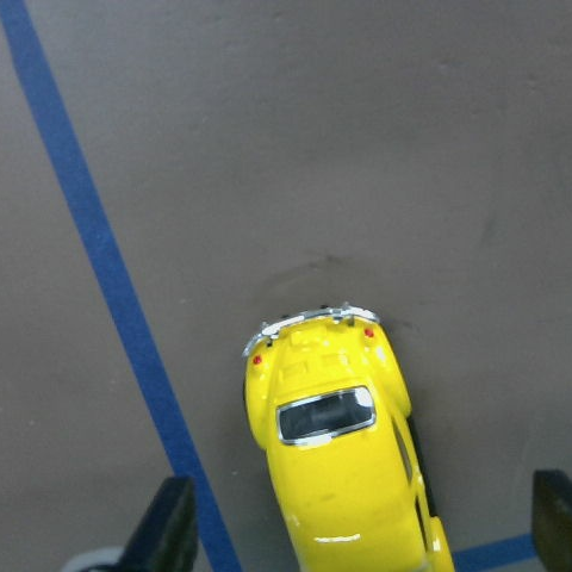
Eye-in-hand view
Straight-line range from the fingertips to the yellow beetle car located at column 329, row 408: 33 mm.
